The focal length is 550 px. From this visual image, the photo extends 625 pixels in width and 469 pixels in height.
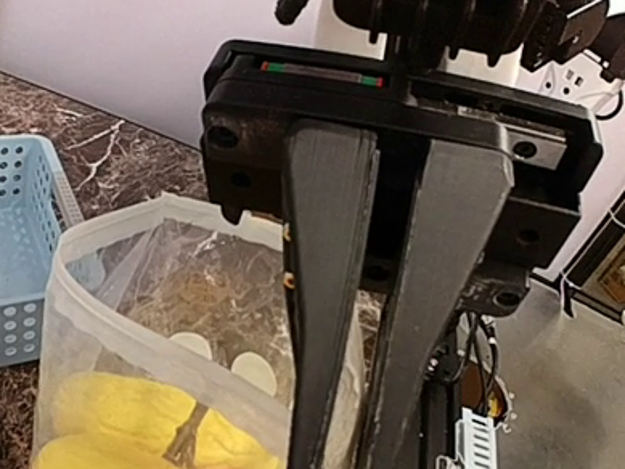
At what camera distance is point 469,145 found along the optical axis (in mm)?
113

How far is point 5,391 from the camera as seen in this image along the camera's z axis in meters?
0.356

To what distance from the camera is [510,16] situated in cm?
8.2

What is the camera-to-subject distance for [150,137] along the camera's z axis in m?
0.705

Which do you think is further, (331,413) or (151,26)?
(151,26)

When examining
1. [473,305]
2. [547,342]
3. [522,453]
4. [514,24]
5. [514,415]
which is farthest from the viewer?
[547,342]

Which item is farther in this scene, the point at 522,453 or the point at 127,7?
the point at 127,7

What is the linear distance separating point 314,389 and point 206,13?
688 mm

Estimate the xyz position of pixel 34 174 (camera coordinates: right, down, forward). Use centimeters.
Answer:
(-26.6, -6.2, 48.3)

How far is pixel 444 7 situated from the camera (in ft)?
0.279

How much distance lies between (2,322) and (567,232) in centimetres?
34.9

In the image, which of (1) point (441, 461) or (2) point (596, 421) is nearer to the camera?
(1) point (441, 461)

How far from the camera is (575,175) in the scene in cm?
12.8

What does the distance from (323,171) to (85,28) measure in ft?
2.483

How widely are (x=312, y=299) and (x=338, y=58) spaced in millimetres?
62

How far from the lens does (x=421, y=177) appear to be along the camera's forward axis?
0.365ft

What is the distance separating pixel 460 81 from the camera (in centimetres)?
12.8

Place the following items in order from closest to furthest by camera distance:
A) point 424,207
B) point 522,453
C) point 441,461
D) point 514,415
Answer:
point 424,207, point 441,461, point 522,453, point 514,415

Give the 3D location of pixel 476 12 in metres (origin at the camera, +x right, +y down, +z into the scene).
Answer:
(0.027, -0.037, 0.083)

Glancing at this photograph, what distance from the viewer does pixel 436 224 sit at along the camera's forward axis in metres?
0.108

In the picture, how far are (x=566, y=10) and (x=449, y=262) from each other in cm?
15.6

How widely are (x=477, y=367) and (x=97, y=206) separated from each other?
45.1 cm

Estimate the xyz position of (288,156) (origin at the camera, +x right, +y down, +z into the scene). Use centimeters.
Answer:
(-0.5, -1.6, 11.5)
